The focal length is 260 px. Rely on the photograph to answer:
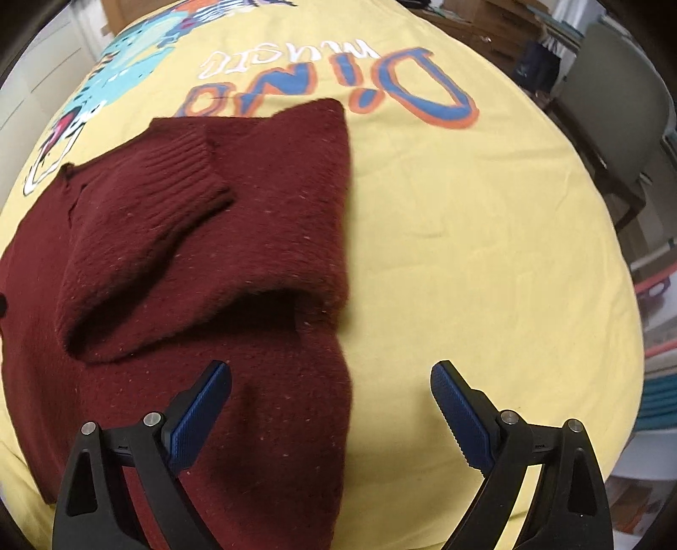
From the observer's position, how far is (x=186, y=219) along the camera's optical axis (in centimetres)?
15.1

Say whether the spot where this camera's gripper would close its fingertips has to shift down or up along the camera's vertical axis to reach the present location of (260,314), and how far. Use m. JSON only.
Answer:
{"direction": "up", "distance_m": 0.023}

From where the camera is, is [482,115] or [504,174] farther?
[482,115]

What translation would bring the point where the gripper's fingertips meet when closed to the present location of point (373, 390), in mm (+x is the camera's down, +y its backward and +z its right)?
(22, -14, 22)

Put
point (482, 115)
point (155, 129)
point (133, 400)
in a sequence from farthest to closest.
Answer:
point (482, 115) → point (155, 129) → point (133, 400)

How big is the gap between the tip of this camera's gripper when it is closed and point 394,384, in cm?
4.2

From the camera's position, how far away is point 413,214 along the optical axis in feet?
0.570

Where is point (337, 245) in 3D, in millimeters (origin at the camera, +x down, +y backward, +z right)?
(-24, -140, 1)

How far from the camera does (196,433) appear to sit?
0.074 m

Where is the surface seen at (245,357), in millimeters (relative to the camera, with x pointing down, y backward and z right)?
(38, -141, -51)

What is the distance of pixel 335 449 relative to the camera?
0.126m

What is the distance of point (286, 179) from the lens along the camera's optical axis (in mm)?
148

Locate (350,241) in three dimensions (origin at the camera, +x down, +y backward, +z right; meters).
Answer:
(-0.032, -0.168, 0.010)

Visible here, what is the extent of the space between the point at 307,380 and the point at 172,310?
0.295 feet

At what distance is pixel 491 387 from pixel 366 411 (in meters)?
0.085

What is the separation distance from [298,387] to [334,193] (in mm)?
114

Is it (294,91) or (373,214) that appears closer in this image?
(373,214)

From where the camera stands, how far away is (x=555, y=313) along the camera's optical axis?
155 millimetres

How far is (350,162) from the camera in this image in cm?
18.6

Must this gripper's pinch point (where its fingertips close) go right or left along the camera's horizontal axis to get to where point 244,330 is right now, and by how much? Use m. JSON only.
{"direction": "left", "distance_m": 0.053}

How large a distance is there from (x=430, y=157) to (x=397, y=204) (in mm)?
63

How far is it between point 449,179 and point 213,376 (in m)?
0.209

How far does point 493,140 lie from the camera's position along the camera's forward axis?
204 millimetres

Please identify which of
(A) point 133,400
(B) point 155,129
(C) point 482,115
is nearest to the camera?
(A) point 133,400

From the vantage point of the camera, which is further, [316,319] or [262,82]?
[262,82]

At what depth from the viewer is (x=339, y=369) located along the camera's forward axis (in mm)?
138

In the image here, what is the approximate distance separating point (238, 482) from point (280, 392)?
2.63 inches
